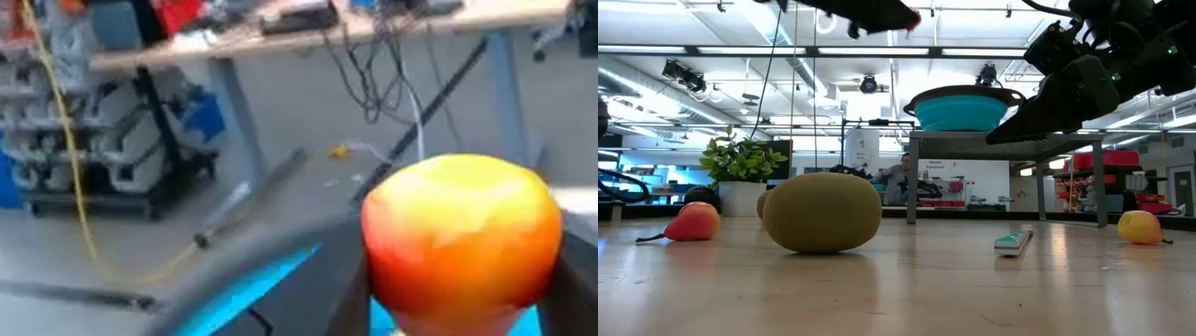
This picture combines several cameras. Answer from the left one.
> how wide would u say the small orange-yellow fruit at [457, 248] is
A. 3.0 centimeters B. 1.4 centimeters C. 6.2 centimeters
A
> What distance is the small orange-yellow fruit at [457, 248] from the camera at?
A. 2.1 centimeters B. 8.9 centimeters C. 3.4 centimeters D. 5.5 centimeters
B
